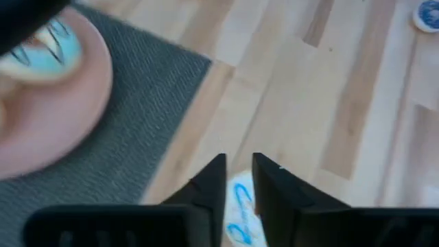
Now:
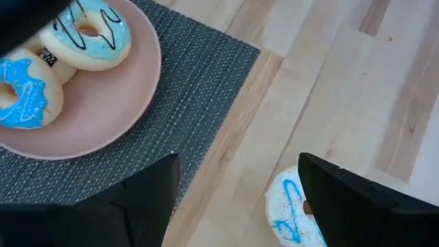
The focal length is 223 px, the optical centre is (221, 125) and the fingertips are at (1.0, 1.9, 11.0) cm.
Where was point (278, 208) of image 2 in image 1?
[230, 212]
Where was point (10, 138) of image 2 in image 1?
out of view
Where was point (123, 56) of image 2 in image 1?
[72, 71]
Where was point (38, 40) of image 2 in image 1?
out of view
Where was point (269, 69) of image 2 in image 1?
[221, 79]
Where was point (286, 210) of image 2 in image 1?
[237, 214]
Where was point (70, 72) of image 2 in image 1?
[13, 87]
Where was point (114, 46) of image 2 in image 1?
[63, 63]
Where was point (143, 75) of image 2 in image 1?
[92, 89]
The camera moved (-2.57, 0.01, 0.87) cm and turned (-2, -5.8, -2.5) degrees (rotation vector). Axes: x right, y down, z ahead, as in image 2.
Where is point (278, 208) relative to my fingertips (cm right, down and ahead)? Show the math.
Same point in image 1: (230, 212)
Lens distortion: small
Corrected for the turn = (230, 212) rotated by (2, 5.8, 2.5) degrees = (249, 205)
Shift in x = 249 - 278 = -29 px
Pixels from centre = 249 - 221 = 28 px
Depth = (focal length * move right - pixels from centre * move ahead) / shift = (223 * (-2.57) - 28 * 0.87) / (-29) = (-573.11 - 24.36) / (-29) = -597.47 / (-29) = 20.6 cm
Right of the camera = (x - centre x) * depth / focal length = (278 - 221) * 20.6 / 223 = 5.3 cm
Down from the camera = (y - centre y) * depth / focal length = (208 - 125) * 20.6 / 223 = 7.7 cm
Offset = (right, down, depth) - fingertips = (5.3, 7.7, 20.6) - (1.0, 1.9, 11.0) = (4.3, 5.8, 9.6) cm
If I closed now, would that point be between the fingertips? no
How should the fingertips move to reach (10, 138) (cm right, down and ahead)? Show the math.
Same point in image 1: out of view, so can't triangulate
Depth by eye: about 21.5 cm
Right of the camera: about -20.6 cm
Down from the camera: about 1.3 cm
Offset = (right, down, depth) - fingertips = (-20.6, 1.3, 21.5) - (1.0, 1.9, 11.0) = (-21.6, -0.6, 10.5) cm
If I closed now, would that point be between the fingertips? no
